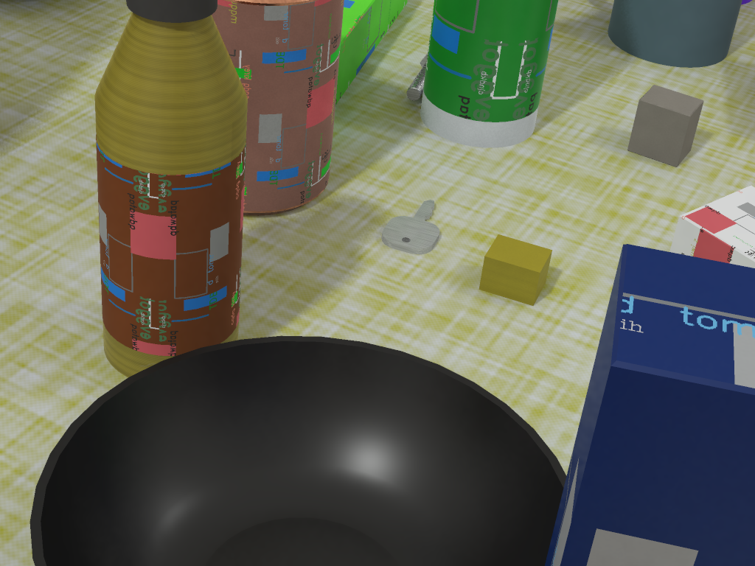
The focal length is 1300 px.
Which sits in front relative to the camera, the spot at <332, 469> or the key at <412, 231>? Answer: spot at <332, 469>
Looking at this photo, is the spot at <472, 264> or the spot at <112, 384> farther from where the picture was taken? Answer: spot at <472, 264>
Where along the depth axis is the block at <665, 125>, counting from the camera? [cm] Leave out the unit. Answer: 66.4
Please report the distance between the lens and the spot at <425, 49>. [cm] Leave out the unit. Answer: 76.0
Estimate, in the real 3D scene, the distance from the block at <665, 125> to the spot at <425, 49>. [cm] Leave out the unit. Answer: 16.2
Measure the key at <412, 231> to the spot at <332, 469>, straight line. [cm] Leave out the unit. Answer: 16.9
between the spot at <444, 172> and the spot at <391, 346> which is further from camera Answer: spot at <444, 172>
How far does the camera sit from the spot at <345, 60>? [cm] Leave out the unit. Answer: 69.0
